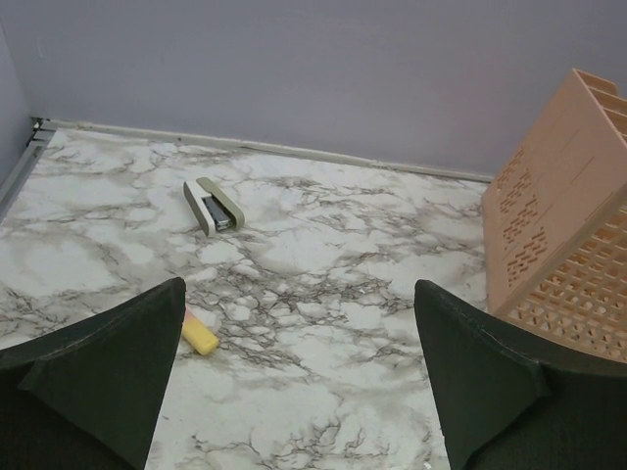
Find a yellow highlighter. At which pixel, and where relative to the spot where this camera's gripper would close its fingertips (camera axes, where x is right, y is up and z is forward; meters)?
(199, 336), offset (-0.120, -0.085, 0.263)

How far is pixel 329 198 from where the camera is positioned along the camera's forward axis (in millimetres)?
665

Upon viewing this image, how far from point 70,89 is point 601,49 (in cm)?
92.5

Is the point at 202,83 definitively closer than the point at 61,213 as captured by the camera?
No

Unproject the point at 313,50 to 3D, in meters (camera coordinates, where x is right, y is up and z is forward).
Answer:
(-0.006, 0.309, 0.623)

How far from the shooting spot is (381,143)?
30.57 inches

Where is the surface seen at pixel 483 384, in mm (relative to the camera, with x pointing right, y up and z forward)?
(39, -34, 89)

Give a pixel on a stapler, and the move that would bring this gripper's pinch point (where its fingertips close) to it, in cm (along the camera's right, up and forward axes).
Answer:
[214, 206], offset (-13.9, 6.7, 39.7)

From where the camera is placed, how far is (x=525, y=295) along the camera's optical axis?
1.682ft

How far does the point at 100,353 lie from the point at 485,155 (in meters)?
0.88

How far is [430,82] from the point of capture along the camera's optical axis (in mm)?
692

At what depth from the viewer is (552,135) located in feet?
1.91

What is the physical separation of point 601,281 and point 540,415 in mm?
511

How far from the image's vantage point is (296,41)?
1.999 ft

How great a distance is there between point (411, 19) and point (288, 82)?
22.3 centimetres

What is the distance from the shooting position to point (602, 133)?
453 millimetres

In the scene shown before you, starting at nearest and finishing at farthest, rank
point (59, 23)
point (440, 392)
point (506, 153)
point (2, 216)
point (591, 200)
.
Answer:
point (440, 392) < point (591, 200) < point (2, 216) < point (59, 23) < point (506, 153)

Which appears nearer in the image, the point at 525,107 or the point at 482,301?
the point at 482,301

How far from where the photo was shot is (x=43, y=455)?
0.07 metres
